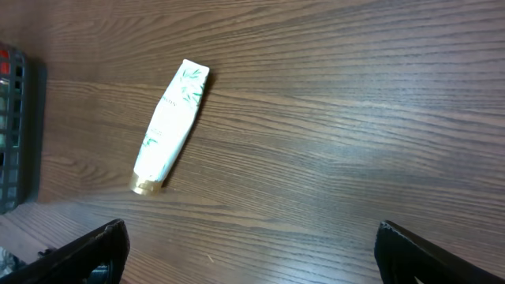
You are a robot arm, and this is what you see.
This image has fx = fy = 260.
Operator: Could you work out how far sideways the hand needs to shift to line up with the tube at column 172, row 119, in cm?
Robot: About 11.6 centimeters to the left.
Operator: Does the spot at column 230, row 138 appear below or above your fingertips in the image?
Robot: In the image, the spot at column 230, row 138 is above the fingertips.
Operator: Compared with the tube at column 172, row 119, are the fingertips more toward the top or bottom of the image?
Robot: The fingertips are closer to the bottom edge than the tube at column 172, row 119.
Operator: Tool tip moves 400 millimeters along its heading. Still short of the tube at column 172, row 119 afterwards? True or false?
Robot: false
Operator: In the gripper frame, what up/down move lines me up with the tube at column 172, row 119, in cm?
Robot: It's 5.6 centimeters down in the gripper's frame.
